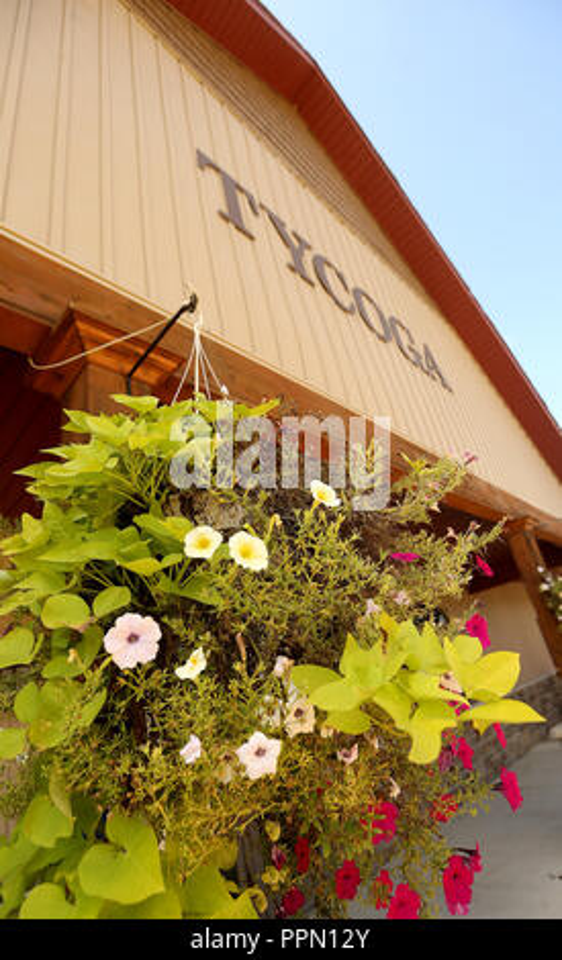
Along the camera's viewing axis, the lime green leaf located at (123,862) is 561mm out.
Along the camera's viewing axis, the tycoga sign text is 2861mm out.
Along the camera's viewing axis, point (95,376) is 1247mm out.
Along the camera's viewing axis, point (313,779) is 685mm out.
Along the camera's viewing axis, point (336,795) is 659mm out.
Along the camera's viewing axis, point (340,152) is 4266mm out.
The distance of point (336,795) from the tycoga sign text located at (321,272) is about 2630mm.
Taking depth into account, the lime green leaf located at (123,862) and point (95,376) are 955mm apart.
